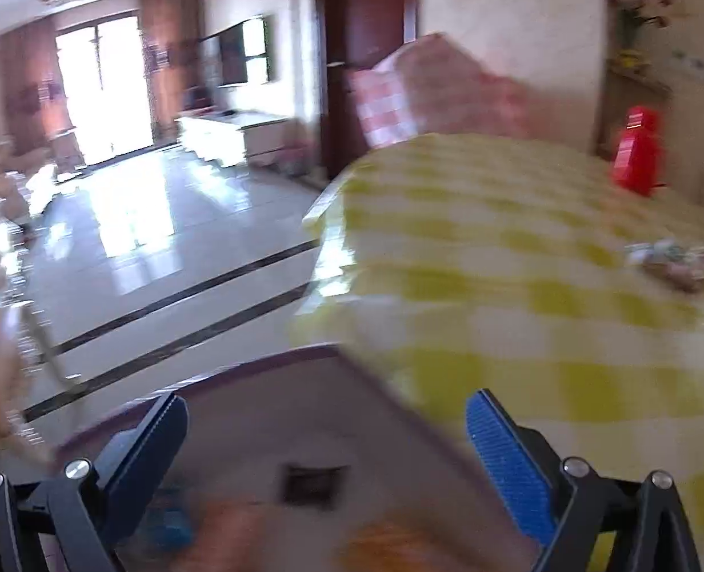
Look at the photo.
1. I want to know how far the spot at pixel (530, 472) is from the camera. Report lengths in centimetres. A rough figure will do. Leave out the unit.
7
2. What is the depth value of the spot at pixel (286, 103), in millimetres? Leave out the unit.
2829
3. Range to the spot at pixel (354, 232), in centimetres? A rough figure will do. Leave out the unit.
40
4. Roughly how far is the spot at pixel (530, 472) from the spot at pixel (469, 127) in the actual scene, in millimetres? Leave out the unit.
1395
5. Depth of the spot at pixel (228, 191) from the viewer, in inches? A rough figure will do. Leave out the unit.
104
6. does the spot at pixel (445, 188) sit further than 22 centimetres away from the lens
yes
